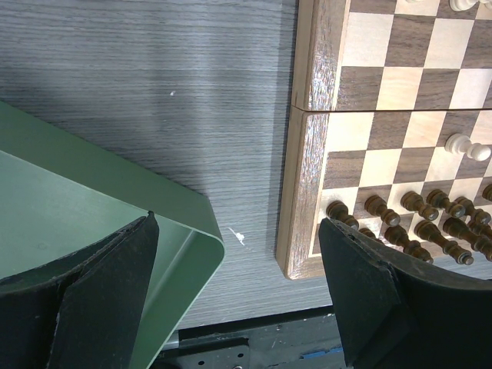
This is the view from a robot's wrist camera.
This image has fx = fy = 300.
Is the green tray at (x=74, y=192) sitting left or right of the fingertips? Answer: left
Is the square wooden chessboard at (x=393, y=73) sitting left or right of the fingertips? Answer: right
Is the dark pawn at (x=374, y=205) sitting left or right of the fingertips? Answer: right
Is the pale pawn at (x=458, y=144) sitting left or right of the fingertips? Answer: right
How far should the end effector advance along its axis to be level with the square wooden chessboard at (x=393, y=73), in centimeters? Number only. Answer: 10
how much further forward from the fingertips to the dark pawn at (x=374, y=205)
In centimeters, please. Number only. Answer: 6
